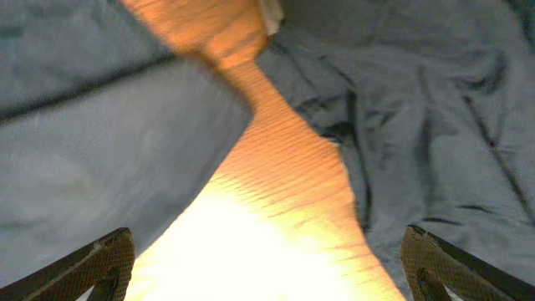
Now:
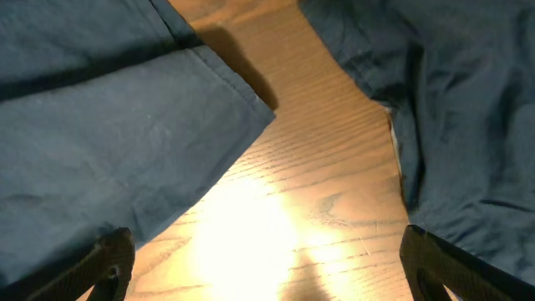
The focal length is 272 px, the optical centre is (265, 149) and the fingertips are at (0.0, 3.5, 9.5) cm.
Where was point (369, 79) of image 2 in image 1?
[318, 120]
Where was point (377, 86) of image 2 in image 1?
[325, 125]
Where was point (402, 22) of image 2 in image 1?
[338, 74]
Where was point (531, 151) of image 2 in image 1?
[449, 173]
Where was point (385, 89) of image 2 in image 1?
[333, 127]
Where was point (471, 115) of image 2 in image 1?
[402, 146]
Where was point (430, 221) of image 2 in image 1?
[384, 240]
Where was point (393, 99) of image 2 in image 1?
[339, 135]
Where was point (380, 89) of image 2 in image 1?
[329, 127]
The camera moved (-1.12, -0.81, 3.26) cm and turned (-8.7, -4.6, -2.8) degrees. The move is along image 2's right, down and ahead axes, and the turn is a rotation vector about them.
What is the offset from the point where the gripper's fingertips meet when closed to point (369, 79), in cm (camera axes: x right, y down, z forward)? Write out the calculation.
In image 1: (318, 120)
Lens distortion: small
With the camera's turn undone = (318, 120) rotated by (8.7, 4.6, 2.8) degrees = (345, 80)
Disparity in x = 345 - 369 = -24 px
Pixels from centre = 345 - 265 = 80 px
Depth = (focal length * move right - pixels from centre * move ahead) / disparity = (272 * (-1.12) - 80 * 3.26) / (-24) = (-304.64 - 260.8) / (-24) = -565.44 / (-24) = 23.6 cm
Right of the camera: about 9.2 cm
Down from the camera: about -6.1 cm
Offset = (right, down, depth) - fingertips = (9.2, -6.1, 23.6) - (0.0, 3.5, 9.5) = (9.2, -9.6, 14.1) cm
Would the fingertips close on that exact spot? no
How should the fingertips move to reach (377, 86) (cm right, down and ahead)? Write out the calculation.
In image 1: (325, 125)
Lens distortion: small
With the camera's turn undone = (325, 125) rotated by (8.7, 4.6, 2.8) degrees = (352, 85)
Disparity in x = 352 - 377 = -25 px
Pixels from centre = 352 - 265 = 87 px
Depth = (focal length * move right - pixels from centre * move ahead) / disparity = (272 * (-1.12) - 87 * 3.26) / (-25) = (-304.64 - 283.62) / (-25) = -588.26 / (-25) = 23.5 cm
Right of the camera = (x - centre x) * depth / focal length = (377 - 265) * 23.5 / 272 = 9.7 cm
Down from the camera = (y - centre y) * depth / focal length = (86 - 149) * 23.5 / 272 = -5.4 cm
Offset = (right, down, depth) - fingertips = (9.7, -5.4, 23.5) - (0.0, 3.5, 9.5) = (9.7, -8.9, 14.0) cm
Would the fingertips close on that exact spot? no
